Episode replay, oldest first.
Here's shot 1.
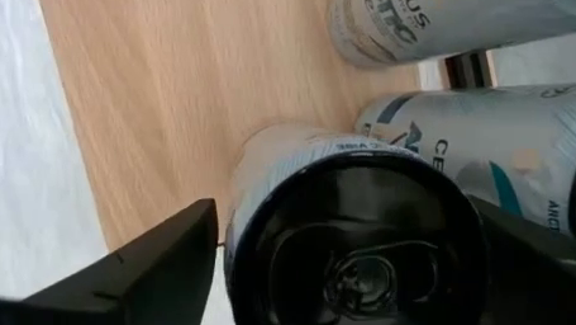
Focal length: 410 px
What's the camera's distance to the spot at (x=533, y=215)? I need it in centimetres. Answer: 10.2 cm
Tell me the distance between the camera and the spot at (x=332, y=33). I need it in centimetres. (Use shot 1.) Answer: 22.5 cm
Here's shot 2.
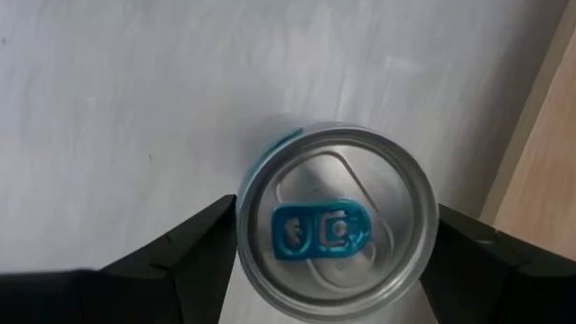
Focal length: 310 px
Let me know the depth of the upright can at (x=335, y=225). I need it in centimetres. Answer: 8.3 cm
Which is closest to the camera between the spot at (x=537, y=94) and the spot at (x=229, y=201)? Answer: the spot at (x=229, y=201)
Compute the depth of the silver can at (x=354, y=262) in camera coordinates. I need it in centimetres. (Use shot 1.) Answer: 8.6 cm
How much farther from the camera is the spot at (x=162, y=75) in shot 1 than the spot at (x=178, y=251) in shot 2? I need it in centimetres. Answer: 15.5 cm
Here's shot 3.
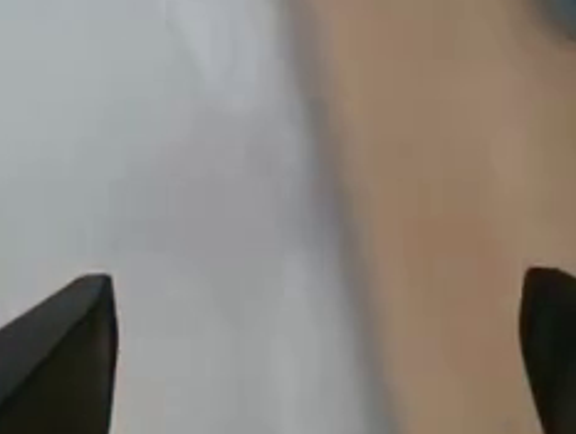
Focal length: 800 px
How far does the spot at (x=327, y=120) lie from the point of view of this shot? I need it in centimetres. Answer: 29.1 cm
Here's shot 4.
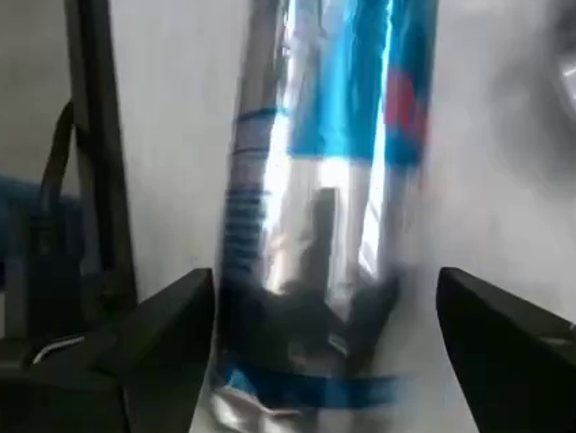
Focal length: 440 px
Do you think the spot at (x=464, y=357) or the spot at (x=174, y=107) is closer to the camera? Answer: the spot at (x=464, y=357)
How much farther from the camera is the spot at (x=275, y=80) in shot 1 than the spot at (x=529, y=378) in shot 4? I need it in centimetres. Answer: 15.3 cm
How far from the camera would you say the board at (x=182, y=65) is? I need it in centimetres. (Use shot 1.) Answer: 22.1 cm
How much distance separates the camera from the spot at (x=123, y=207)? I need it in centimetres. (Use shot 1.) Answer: 22.7 cm
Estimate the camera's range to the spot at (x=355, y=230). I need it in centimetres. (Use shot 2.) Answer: 8.4 cm
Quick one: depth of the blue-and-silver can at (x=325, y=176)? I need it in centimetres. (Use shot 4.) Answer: 8.9 cm
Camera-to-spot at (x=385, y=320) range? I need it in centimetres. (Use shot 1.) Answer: 8.9 cm
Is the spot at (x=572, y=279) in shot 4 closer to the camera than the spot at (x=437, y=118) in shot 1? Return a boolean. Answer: true
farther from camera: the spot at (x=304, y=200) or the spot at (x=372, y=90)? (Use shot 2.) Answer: the spot at (x=372, y=90)
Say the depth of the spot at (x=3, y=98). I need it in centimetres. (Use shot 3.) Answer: 28.2 cm
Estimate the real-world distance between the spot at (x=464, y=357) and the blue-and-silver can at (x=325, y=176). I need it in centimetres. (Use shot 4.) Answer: 5.1 cm
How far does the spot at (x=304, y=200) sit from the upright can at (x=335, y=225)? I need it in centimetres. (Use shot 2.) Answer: 1.1 cm
